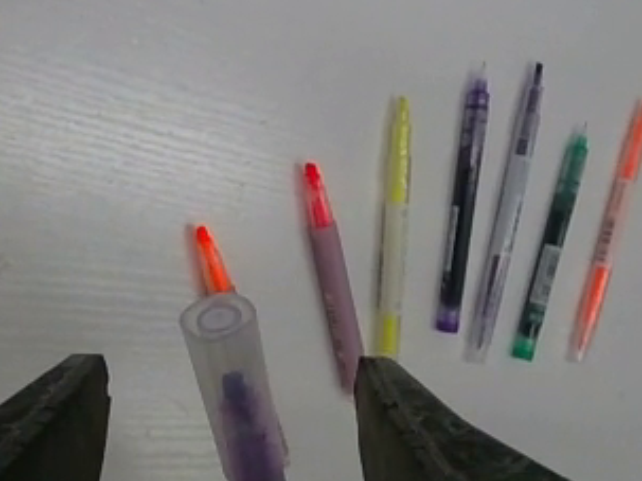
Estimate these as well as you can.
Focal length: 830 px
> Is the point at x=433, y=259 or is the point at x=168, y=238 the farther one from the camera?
The point at x=433, y=259 is deeper.
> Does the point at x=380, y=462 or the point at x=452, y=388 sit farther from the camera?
The point at x=452, y=388 is the farther one.
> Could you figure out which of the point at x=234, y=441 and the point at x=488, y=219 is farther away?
The point at x=488, y=219, I'd say.
